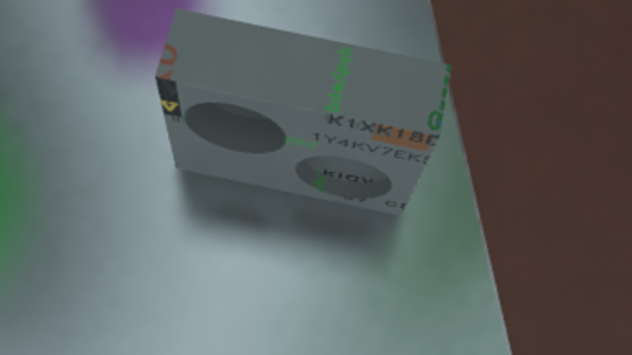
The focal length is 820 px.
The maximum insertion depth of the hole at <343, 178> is 0.7 cm.
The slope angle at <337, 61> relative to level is 0°.
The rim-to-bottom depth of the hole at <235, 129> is 1.4 cm.
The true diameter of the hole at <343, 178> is 3.6 cm.
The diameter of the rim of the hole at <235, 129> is 3.6 cm.
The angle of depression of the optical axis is 67°.
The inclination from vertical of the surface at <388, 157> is 0°.
